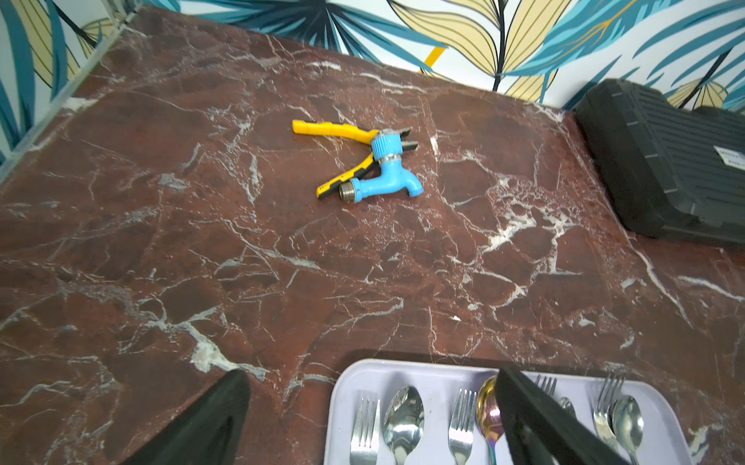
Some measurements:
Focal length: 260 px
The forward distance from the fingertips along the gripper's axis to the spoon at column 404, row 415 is 0.072 m.
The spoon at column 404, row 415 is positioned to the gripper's right.
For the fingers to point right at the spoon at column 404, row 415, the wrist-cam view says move down.
